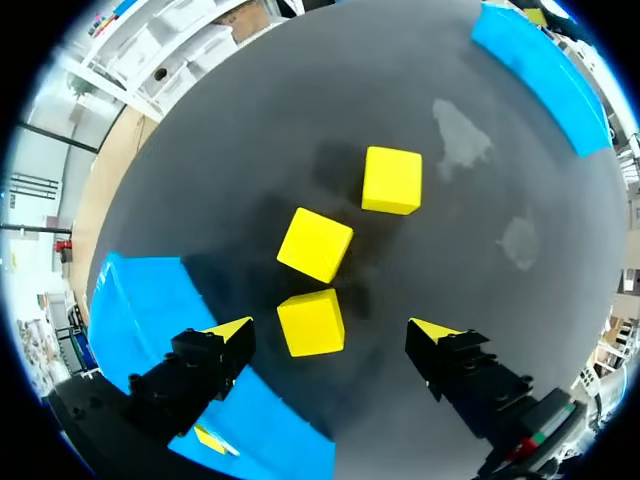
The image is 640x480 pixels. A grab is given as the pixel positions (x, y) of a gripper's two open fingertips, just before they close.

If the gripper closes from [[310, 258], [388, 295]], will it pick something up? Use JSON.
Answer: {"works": false, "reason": "finger_hits_object"}

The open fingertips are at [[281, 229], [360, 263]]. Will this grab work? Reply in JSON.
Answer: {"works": true}

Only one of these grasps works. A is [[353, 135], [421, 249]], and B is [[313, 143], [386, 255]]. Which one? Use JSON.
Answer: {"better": "A", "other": "slips"}

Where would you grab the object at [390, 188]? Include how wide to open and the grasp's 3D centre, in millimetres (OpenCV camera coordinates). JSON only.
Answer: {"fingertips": [[345, 181], [427, 195]], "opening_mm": 53, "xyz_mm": [36, -35, 124]}

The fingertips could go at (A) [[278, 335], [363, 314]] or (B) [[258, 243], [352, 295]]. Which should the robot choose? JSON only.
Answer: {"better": "A", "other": "slips"}

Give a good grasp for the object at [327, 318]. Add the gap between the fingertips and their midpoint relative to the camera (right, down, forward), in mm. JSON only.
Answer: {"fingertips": [[278, 323], [358, 310]], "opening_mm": 53, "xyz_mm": [-8, 46, 126]}

